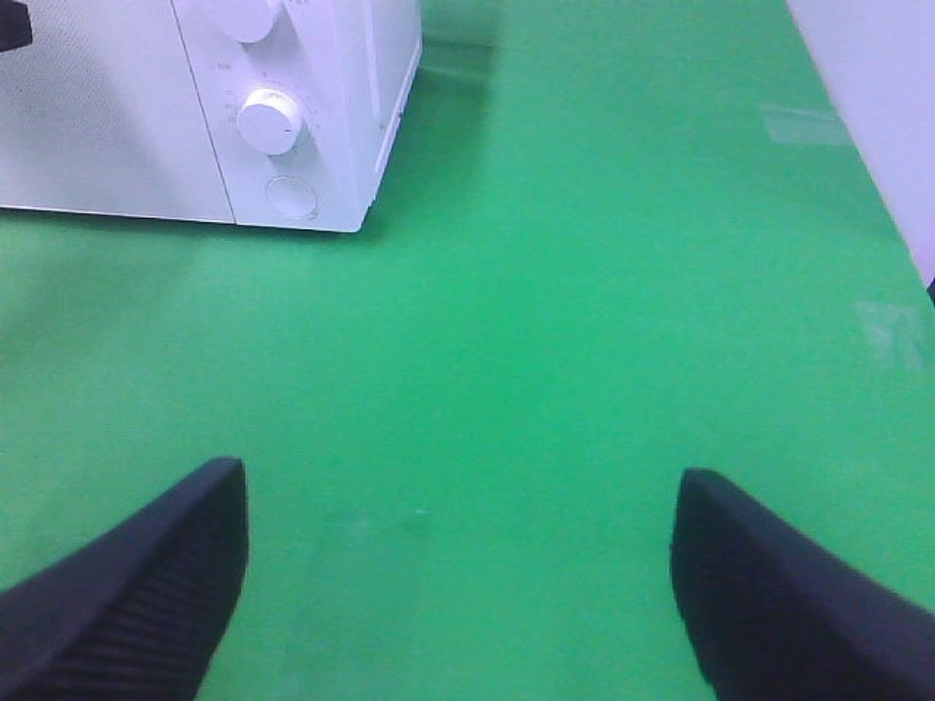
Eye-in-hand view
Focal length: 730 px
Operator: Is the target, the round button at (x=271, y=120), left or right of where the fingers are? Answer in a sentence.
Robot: For the round button at (x=271, y=120), it's left.
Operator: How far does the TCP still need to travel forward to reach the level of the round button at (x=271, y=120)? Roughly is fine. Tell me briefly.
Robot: Around 357 mm to go.
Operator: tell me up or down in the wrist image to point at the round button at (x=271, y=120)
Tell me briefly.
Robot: Needs to go up.
